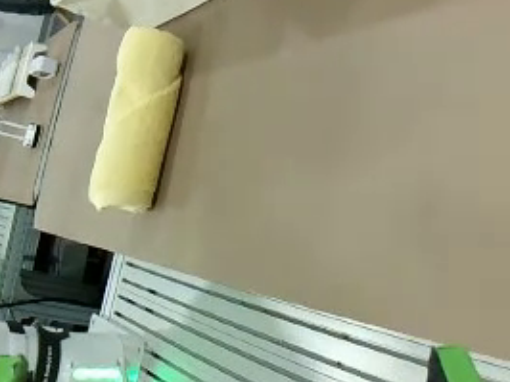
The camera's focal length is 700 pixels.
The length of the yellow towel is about 215 millimetres.
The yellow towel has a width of 71 millimetres.
